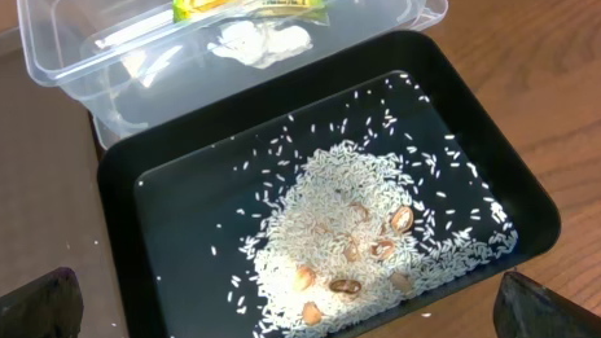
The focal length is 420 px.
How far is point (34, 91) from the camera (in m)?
0.390
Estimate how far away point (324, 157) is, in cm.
32.3
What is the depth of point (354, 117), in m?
0.334
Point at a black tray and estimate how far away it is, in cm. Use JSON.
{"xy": [175, 180], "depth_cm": 33.1}
